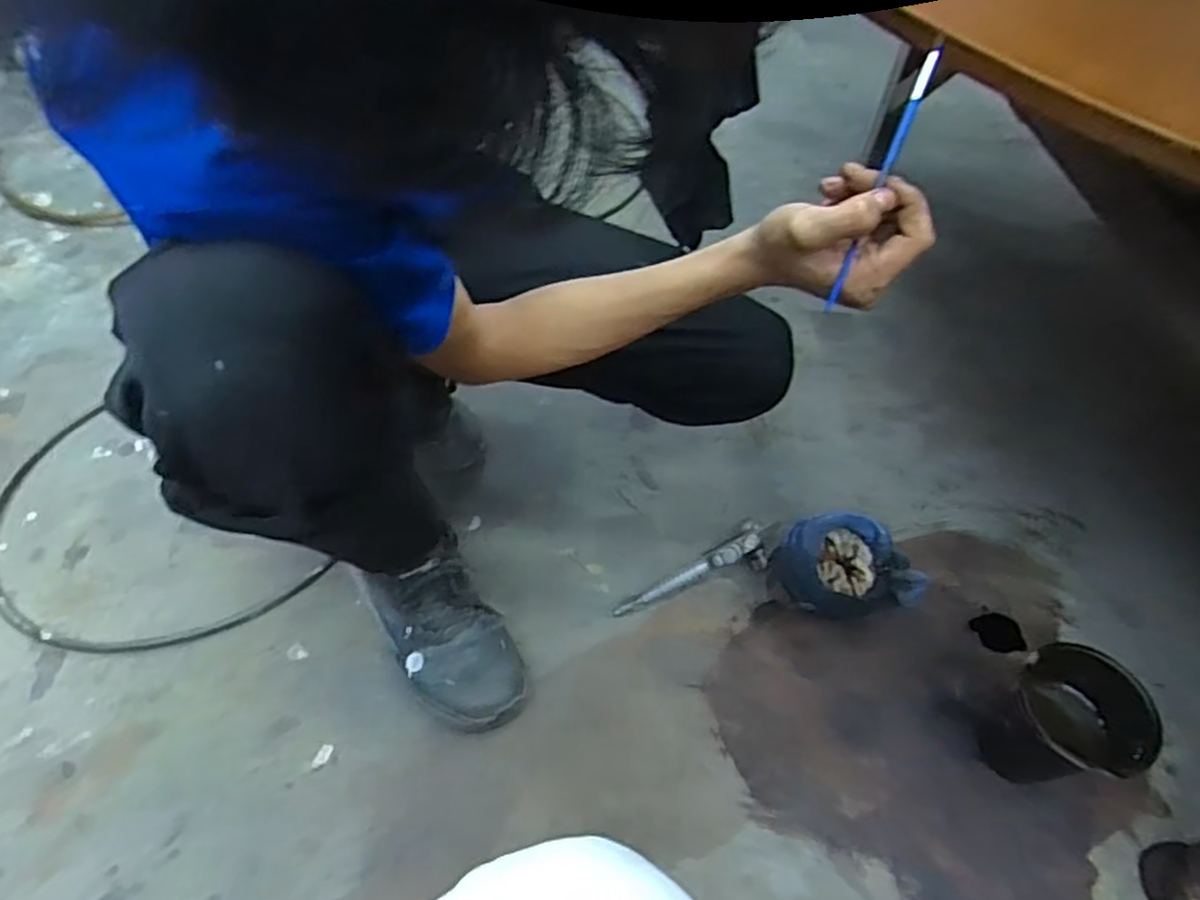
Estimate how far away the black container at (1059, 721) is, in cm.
67.9
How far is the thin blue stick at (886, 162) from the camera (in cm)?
44.2
